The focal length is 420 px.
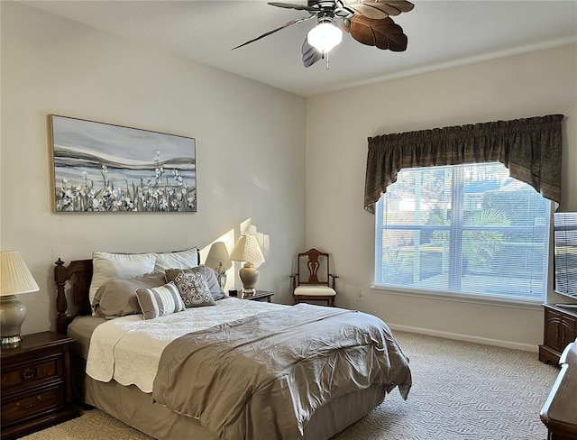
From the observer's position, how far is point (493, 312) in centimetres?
443

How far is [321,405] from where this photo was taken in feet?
7.57

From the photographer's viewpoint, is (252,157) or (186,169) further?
(252,157)

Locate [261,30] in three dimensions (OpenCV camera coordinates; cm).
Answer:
(-23, -160, 355)

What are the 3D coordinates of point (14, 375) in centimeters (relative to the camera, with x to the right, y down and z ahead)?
(-172, 98, 265)

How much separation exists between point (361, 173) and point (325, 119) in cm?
92

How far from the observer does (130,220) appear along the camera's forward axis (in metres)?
3.78

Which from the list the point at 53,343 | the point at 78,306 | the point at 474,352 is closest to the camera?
the point at 53,343

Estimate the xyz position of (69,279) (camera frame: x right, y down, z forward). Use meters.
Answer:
(-1.71, 0.46, 3.30)

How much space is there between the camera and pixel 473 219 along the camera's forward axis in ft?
15.0

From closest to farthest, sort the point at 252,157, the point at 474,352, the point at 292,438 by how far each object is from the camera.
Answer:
the point at 292,438
the point at 474,352
the point at 252,157

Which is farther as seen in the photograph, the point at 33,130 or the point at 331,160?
the point at 331,160

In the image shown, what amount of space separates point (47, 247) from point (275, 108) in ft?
10.3

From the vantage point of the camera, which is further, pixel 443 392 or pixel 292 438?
pixel 443 392

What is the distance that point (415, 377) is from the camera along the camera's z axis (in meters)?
3.61

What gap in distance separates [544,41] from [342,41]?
1.87 m

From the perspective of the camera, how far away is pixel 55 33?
10.7ft

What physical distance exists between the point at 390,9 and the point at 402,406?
2.67 m

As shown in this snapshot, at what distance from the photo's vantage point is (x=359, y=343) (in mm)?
2725

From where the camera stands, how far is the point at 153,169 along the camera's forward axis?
394 centimetres

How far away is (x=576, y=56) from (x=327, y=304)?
3623mm

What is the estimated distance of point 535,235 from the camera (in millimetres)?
4227

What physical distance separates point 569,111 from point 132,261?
4.21 meters
